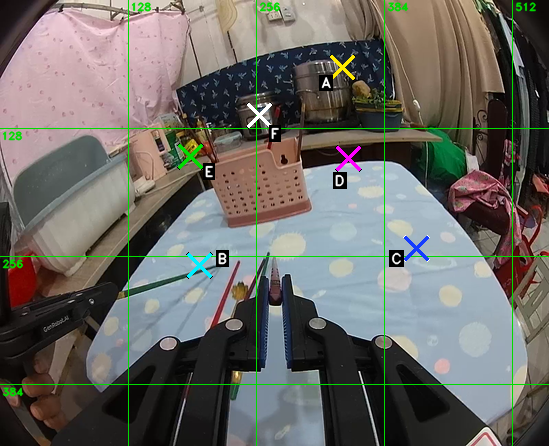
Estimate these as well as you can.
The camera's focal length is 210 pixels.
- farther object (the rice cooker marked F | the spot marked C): rice cooker marked F
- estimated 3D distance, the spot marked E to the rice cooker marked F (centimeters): 45.0
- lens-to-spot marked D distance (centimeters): 89.9
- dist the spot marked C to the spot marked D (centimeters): 72.8
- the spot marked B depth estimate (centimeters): 38.1
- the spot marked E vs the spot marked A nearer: spot marked A
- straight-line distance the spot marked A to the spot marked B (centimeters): 105.4
